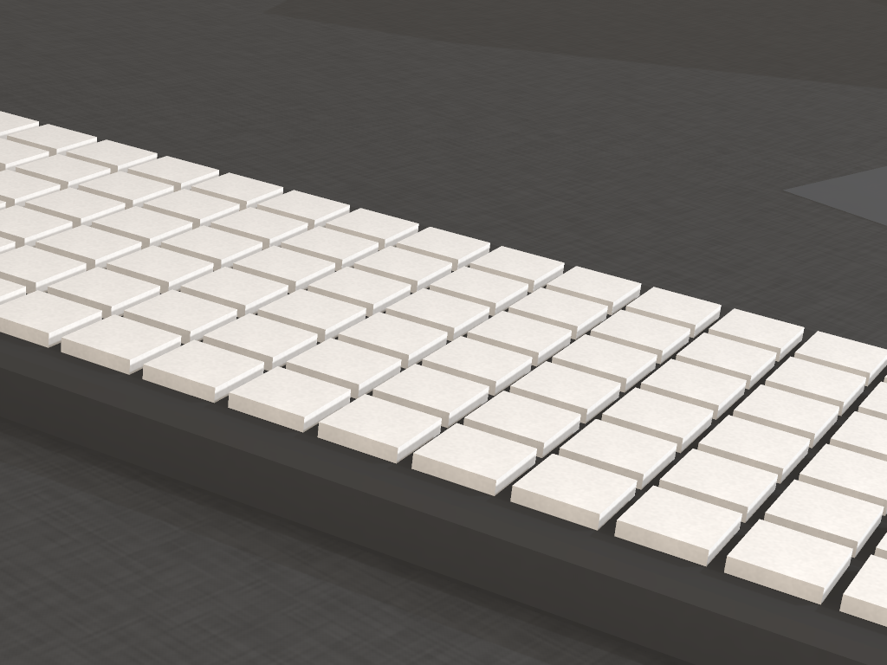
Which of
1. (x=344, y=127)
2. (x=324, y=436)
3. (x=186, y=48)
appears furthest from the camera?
(x=186, y=48)

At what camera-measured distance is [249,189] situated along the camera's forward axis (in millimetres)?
436

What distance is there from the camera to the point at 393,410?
0.323 m

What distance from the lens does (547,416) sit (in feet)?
1.077

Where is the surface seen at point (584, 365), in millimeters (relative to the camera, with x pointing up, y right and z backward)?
(-7, 28, -353)

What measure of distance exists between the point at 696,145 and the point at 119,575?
33.8 cm

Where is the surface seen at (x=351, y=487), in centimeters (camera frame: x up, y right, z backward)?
(-2.6, -1.6, -30.4)

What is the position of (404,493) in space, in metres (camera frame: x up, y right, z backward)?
(-0.027, -0.007, -0.301)

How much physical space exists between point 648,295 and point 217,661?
157mm

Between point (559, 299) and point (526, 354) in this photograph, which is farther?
point (559, 299)

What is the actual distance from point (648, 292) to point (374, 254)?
0.201 feet

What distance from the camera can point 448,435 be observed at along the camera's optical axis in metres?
0.316

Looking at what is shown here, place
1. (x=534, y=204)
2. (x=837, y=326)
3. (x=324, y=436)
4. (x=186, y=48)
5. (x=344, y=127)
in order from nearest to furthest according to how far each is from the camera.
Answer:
(x=324, y=436)
(x=837, y=326)
(x=534, y=204)
(x=344, y=127)
(x=186, y=48)

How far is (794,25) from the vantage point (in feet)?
2.623

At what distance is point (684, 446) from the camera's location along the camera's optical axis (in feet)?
1.076

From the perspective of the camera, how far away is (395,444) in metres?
0.310

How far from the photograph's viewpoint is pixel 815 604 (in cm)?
27.9

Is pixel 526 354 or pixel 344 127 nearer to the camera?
pixel 526 354

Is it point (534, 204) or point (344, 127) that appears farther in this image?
point (344, 127)

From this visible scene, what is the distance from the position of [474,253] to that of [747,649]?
155 mm

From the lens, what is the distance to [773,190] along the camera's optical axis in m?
0.546

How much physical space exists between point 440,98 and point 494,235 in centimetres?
14.3

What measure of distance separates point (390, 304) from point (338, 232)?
1.57 inches
